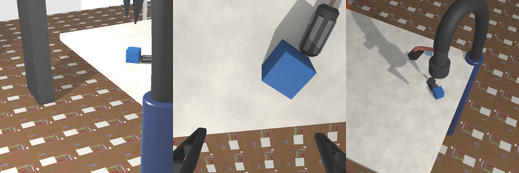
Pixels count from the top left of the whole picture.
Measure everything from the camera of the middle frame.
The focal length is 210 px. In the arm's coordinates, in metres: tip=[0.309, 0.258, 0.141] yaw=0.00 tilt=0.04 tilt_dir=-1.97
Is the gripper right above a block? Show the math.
Block: at (287, 70)
Going straight down, the gripper lands at: (261, 61)
Error right in the picture ≈ 0.025 m
Error up in the picture ≈ 0.008 m, ignoring height (the point only appears below the landing spot because of the viewpoint)
Picture right, in the arm's axes = (cos(yaw), sin(yaw)) = (cos(0.00), sin(0.00)) = (1.000, 0.000)
Picture up, in the arm's axes = (-sin(yaw), cos(yaw)) = (0.000, 1.000)
Move = error right × picture right + error up × picture up = 0.025 × (1.000, 0.000) + 0.008 × (0.000, 1.000) = (0.025, 0.008) m
New position = tip + move = (0.309, 0.258) + (0.025, 0.008) = (0.334, 0.266) m
Length of the move = √(0.025² + 0.008²) = 0.026 m
Lined up (within 0.02 m)? 0.026 ≥ 0.02, so no
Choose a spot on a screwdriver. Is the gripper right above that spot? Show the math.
Screwdriver: at (319, 29)
Going straight down, the gripper lands at: (261, 61)
Error right in the picture ≈ 0.052 m
Error up in the picture ≈ 0.043 m
Picture right, in the arm's axes = (cos(yaw), sin(yaw)) = (cos(0.00), sin(0.00)) = (1.000, 0.000)
Picture up, in the arm's axes = (-sin(yaw), cos(yaw)) = (0.000, 1.000)
Move = error right × picture right + error up × picture up = 0.052 × (1.000, 0.000) + 0.043 × (0.000, 1.000) = (0.052, 0.043) m
New position = tip + move = (0.309, 0.258) + (0.052, 0.043) = (0.361, 0.301) m
Length of the move = √(0.052² + 0.043²) = 0.067 m
Lined up (within 0.02 m)? 0.067 ≥ 0.02, so no
